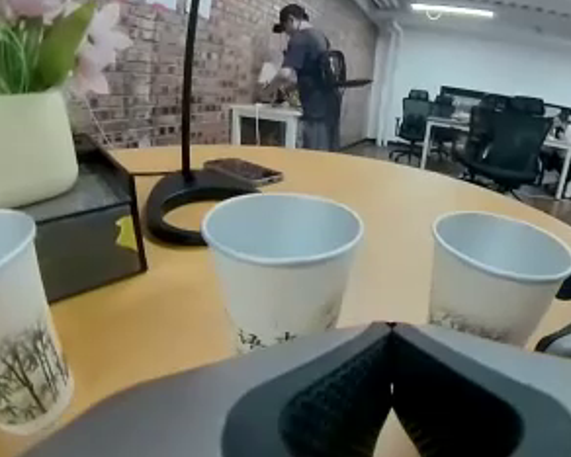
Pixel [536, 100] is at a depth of 1.75m.
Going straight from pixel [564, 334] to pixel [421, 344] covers 0.06m.
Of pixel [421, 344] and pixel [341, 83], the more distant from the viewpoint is pixel [341, 83].
